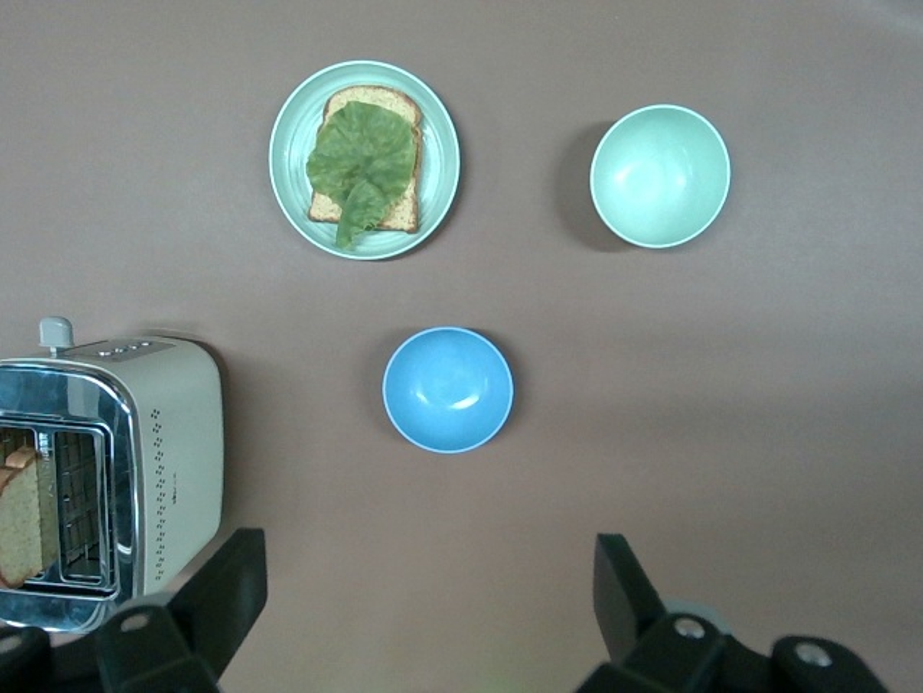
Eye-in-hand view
Before I pick it up, is the blue bowl at (447,389) wider than 30 cm? Write 1 for yes and 0 for no. 0
How far off is the blue bowl at (447,389) from whoever took this picture in cm? Digits only. 62.7
